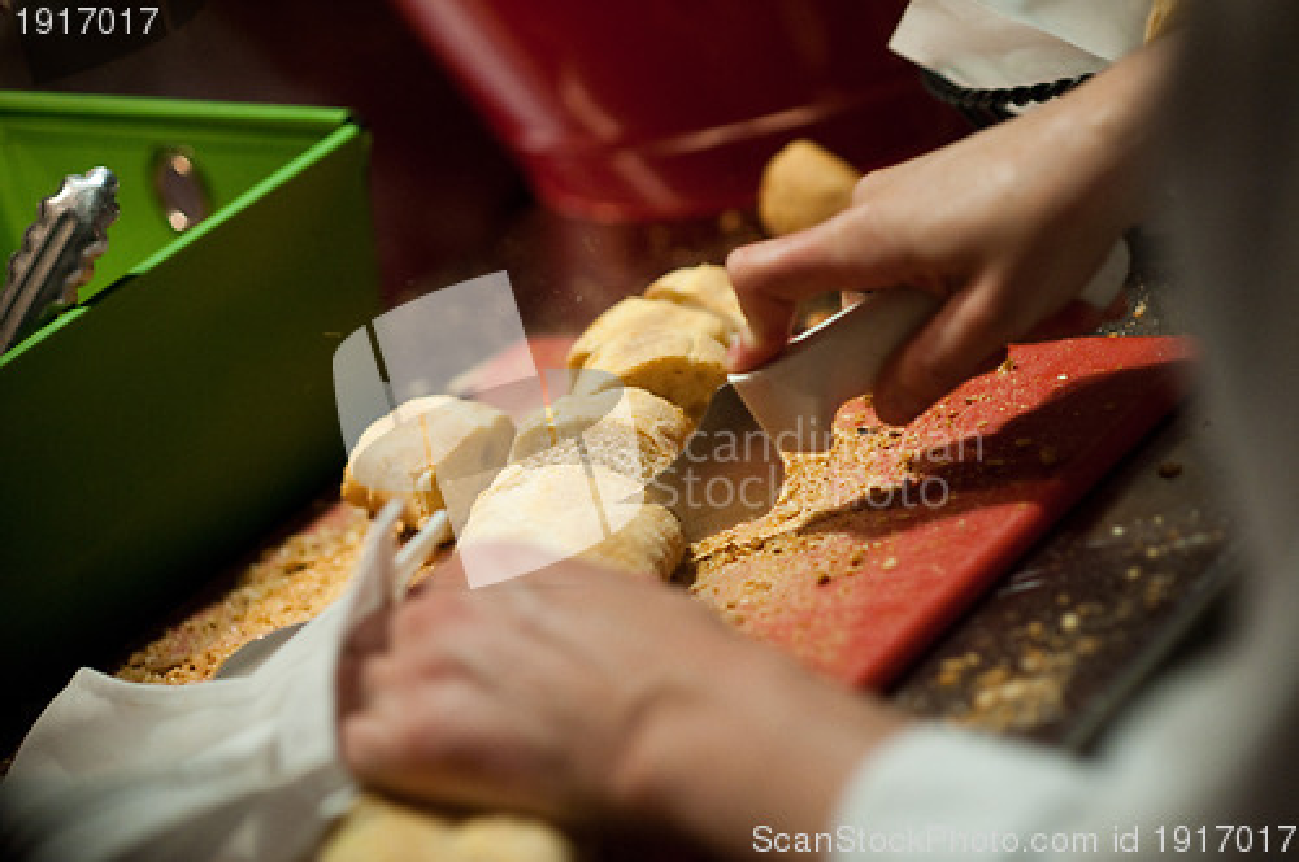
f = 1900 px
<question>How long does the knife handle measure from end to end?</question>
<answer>14.5 cm</answer>
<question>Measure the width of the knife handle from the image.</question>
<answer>2.8 cm</answer>
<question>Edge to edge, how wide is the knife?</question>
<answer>3.6 cm</answer>
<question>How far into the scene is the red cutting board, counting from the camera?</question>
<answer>65.6 cm</answer>
